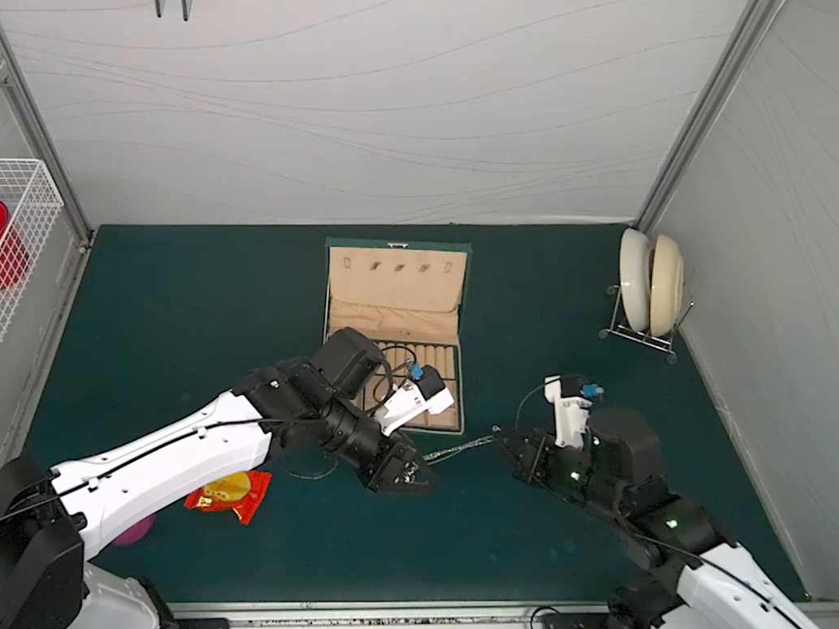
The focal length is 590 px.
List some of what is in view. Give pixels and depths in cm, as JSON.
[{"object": "metal plate rack", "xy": [618, 327], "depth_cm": 104.3}]
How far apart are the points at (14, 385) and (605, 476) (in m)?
0.951
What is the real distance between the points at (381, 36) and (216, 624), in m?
0.886
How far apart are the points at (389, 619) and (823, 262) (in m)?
0.768
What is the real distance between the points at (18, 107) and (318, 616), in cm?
93.0
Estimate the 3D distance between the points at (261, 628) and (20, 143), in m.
0.886
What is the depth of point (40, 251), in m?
0.771
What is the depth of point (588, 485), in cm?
67.6
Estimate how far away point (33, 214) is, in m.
0.750
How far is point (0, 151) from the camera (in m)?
0.981
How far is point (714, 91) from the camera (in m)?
1.008
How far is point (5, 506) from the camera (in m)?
0.434
